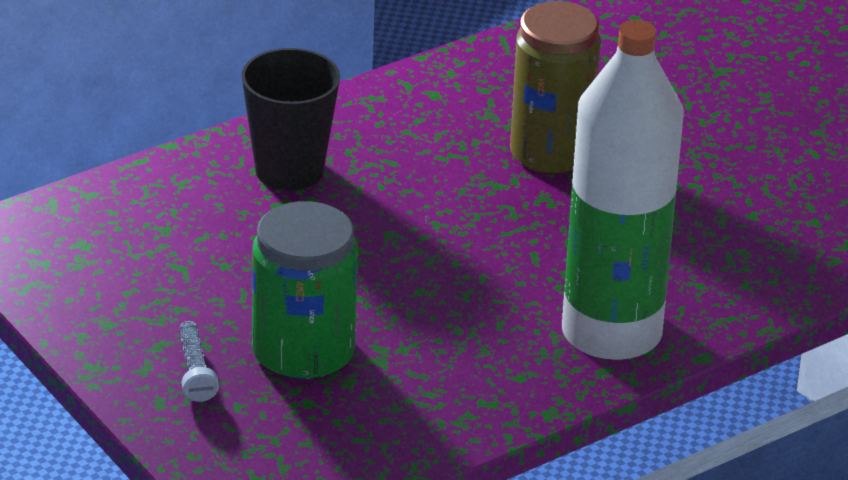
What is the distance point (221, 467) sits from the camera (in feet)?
9.553

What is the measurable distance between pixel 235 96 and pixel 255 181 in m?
1.622

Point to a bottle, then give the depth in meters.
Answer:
(622, 202), 2.943 meters

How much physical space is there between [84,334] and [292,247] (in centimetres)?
22.5

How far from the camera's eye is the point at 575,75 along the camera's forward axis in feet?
10.466

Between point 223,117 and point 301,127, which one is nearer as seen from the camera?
point 301,127

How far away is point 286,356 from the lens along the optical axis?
298.8cm

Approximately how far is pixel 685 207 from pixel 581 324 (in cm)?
23.9

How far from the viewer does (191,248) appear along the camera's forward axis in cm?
314.9

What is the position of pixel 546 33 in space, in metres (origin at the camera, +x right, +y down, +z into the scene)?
(0.110, -0.186, 3.180)

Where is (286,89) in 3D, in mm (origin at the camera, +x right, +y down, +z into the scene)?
(-126, -138, 3238)

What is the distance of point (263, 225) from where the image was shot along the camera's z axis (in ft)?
9.715

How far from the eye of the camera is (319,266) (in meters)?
2.935

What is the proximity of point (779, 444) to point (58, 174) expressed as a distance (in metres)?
2.261

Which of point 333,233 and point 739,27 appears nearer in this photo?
point 333,233

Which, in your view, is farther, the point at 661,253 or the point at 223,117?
the point at 223,117

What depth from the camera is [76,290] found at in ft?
10.152

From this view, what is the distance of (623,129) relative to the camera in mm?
2904
